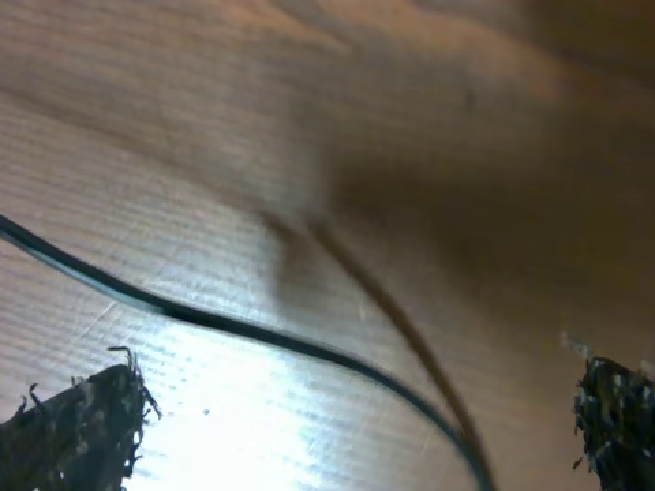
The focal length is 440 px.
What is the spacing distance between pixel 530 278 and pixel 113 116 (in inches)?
5.86

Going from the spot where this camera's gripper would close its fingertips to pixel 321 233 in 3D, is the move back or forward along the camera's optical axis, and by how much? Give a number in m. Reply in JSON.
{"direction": "forward", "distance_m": 0.053}

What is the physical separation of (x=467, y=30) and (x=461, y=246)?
6.9 cm

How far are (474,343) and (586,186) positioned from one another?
63mm

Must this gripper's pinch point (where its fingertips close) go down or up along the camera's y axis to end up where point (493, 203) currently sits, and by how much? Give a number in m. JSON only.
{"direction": "up", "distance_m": 0.048}

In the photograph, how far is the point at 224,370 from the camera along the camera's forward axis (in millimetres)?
154

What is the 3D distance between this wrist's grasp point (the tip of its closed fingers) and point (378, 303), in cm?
5.7

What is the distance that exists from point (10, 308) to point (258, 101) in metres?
0.113

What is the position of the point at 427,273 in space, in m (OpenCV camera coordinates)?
(0.034, 0.009, 0.146)

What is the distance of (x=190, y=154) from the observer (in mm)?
149

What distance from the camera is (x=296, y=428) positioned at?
0.503ft

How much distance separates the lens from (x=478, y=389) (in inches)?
5.79

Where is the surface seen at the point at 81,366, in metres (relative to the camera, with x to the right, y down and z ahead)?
(-0.086, 0.042, 0.158)

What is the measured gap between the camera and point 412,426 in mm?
150

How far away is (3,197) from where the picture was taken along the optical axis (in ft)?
0.512

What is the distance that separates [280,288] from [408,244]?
0.045 m

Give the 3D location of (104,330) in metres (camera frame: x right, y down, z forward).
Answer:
(-0.077, 0.030, 0.157)

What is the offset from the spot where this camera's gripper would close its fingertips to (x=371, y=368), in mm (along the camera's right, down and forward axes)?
(11, 8, 55)

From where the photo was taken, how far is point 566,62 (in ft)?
0.448

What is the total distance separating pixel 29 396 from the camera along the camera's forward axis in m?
0.161

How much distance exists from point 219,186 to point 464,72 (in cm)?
8.8

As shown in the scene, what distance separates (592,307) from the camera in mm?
142
